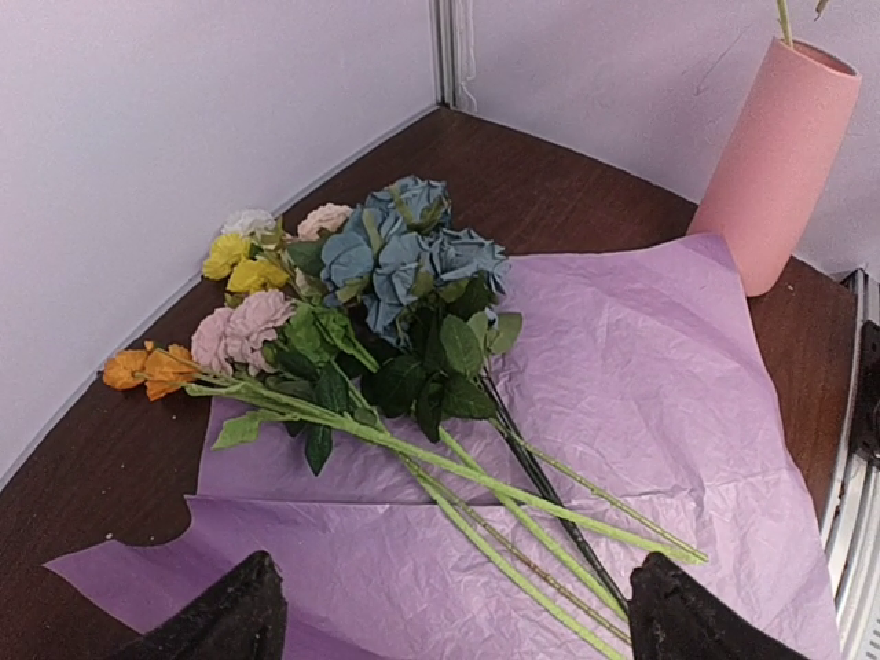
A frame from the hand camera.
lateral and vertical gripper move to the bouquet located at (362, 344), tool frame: 8.5 cm left, 8.2 cm down
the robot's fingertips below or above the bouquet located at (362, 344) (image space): below
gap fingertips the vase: 42.8 cm
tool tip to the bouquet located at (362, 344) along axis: 30.7 cm
